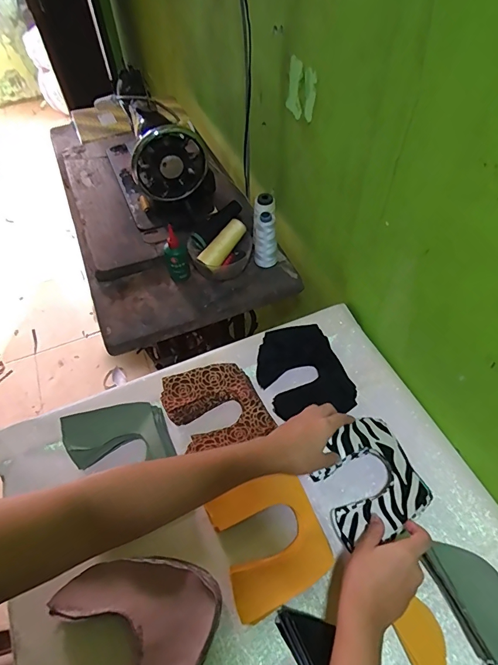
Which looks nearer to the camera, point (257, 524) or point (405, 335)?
point (257, 524)

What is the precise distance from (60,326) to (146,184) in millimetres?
1173

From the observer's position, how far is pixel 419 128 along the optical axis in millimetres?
454

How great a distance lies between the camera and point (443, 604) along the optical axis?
46.5 cm

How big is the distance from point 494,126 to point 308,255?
0.510 meters

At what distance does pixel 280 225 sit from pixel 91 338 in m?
1.050

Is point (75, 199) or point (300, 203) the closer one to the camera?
point (300, 203)

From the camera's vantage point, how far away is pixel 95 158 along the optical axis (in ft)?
3.450

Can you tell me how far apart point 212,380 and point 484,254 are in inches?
15.52

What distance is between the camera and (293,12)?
2.048 ft

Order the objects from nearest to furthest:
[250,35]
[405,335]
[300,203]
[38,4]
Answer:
1. [405,335]
2. [250,35]
3. [300,203]
4. [38,4]

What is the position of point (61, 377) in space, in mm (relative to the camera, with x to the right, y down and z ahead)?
(-736, 178, 1578)

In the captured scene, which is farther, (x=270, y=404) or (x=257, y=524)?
(x=270, y=404)

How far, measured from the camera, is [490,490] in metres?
0.534

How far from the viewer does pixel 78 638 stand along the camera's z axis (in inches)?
17.97

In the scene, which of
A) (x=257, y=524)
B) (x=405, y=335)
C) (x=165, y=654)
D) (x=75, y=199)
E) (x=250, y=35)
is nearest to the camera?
(x=165, y=654)

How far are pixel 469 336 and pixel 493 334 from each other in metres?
0.035

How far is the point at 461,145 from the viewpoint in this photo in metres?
0.406

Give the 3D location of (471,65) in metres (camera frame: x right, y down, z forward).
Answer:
(0.205, -0.245, 0.370)

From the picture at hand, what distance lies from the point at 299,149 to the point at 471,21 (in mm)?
422

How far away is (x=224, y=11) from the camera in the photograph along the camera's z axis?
88.2 cm

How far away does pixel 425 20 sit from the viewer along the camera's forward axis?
0.402 m

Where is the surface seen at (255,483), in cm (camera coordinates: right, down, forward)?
(0.8, 19.9, 53.1)
